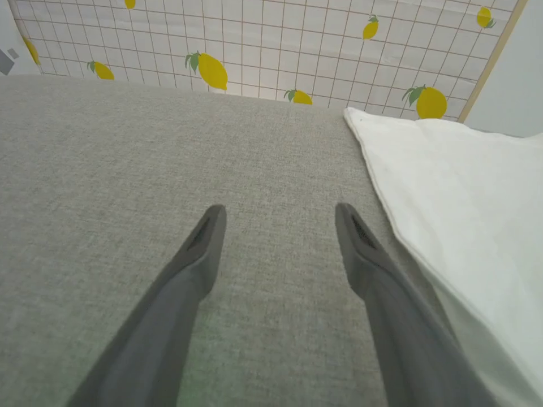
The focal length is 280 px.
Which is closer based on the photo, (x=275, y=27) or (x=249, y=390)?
(x=249, y=390)

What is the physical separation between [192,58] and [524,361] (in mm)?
805

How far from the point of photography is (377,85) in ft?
2.198

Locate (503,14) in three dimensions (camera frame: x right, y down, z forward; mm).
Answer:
(472, -385, 531)

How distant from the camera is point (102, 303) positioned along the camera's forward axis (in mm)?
103

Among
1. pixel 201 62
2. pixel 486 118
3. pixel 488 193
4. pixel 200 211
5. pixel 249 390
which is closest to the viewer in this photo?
pixel 249 390

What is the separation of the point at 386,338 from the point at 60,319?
108 millimetres

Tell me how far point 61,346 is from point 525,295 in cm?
17.8

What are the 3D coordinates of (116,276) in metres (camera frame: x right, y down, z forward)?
(-0.063, 0.029, 0.112)

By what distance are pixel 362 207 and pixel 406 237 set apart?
0.028 meters

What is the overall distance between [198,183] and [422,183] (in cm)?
13.3

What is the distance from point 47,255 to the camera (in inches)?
4.59

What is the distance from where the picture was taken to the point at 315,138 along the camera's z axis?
205mm

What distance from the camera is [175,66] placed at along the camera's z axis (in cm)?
72.9

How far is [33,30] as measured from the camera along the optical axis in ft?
2.367

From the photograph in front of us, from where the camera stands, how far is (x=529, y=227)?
0.476 feet

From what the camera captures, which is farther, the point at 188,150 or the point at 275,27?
the point at 275,27

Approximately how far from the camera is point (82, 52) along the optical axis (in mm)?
745

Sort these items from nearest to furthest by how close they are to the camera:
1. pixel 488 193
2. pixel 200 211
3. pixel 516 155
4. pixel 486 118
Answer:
pixel 200 211, pixel 488 193, pixel 516 155, pixel 486 118

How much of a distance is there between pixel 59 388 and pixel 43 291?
0.126 feet

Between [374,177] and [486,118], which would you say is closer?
[374,177]

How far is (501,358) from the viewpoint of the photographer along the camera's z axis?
0.094 meters

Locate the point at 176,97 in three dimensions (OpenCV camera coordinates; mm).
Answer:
(-87, -97, 250)
